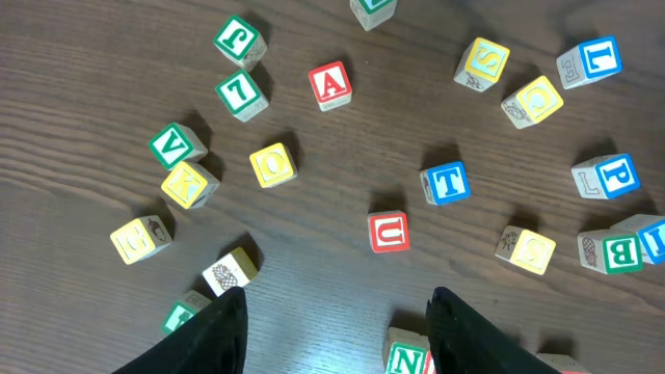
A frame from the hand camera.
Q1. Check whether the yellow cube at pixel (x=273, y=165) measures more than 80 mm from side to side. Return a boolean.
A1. False

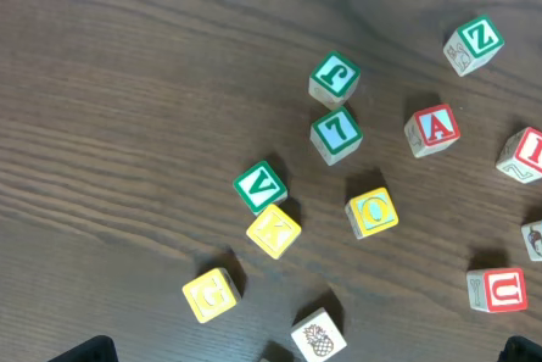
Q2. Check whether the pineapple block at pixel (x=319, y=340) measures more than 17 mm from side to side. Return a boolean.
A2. True

